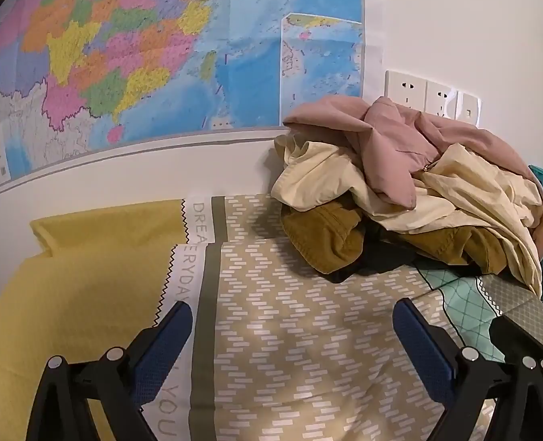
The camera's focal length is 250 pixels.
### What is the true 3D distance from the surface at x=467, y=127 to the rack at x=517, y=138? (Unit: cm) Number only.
rack not visible

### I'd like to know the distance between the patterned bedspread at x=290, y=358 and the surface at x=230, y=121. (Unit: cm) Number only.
34.2

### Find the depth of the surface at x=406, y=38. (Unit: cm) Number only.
30.1

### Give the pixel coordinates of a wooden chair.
wooden chair not visible

